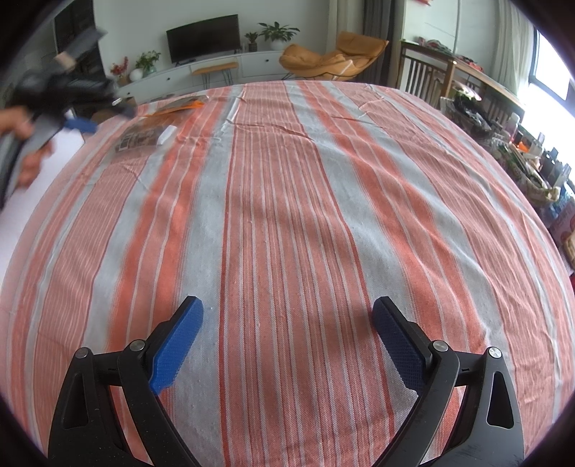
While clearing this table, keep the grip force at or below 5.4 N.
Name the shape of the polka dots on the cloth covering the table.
No polka dots; it has stripes.
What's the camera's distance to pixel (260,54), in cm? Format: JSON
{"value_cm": 181.4}
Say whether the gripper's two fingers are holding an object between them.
No, nothing is held.
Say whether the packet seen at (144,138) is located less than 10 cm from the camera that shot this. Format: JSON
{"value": false}
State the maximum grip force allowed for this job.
The maximum grip force allowed is 5.4 N.
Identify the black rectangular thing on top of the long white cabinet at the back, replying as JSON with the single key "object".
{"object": "television"}
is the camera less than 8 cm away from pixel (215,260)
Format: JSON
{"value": false}
